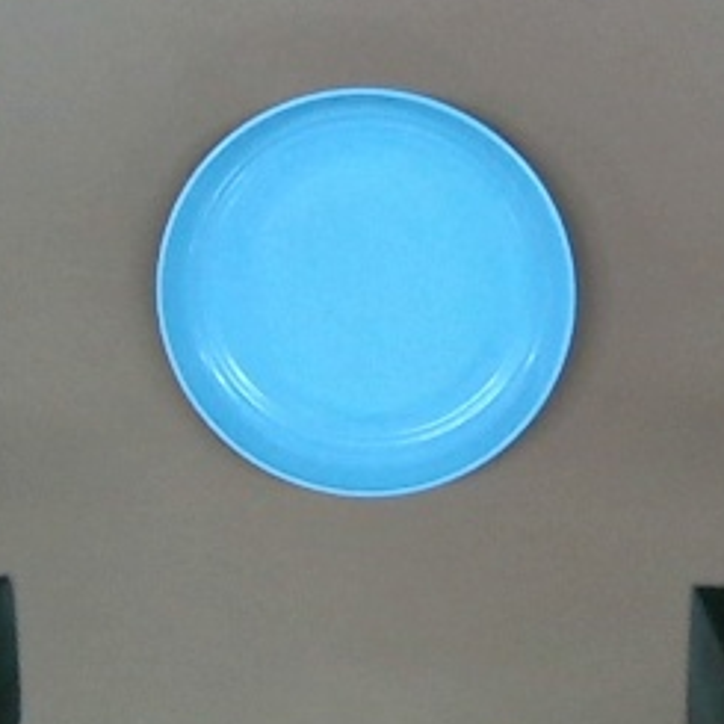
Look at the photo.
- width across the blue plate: 20.1 centimeters
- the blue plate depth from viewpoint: 56.3 centimeters
